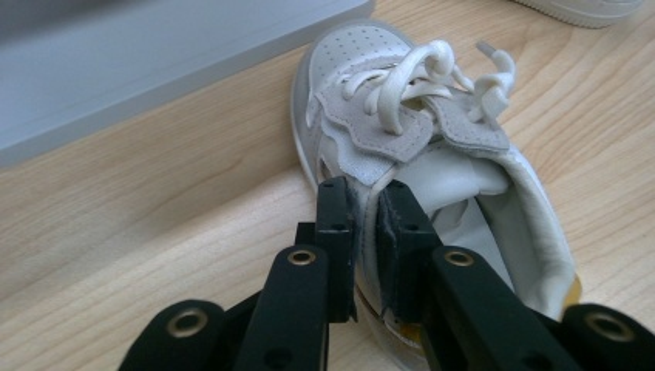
please estimate depth for pixel x=116, y=218 -> 16.0 cm
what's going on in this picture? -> a black two-fingered gripper is pinching the side of a white and grey lace-up shoe on a light wood-look surface.
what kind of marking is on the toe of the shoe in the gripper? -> rows of small dots
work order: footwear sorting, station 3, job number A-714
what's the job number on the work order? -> A-714
Do you think pixel x=59, y=110 or the point @ x=402, y=132 is closer to the camera? -> The point @ x=402, y=132
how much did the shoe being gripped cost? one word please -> unknown
